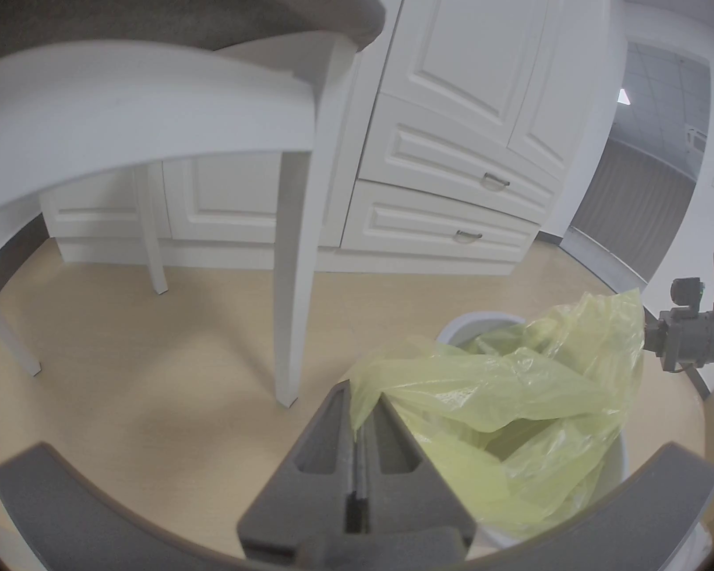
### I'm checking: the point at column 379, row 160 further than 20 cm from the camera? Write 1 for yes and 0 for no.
1

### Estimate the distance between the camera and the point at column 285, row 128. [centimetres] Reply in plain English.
Its depth is about 9.1 cm.

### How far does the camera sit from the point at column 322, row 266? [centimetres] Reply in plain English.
Looks like 60.2 cm.

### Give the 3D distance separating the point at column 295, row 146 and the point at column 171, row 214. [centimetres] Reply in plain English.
The distance is about 46.6 cm.

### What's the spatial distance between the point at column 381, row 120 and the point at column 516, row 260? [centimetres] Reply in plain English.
Estimated: 79.9 cm.

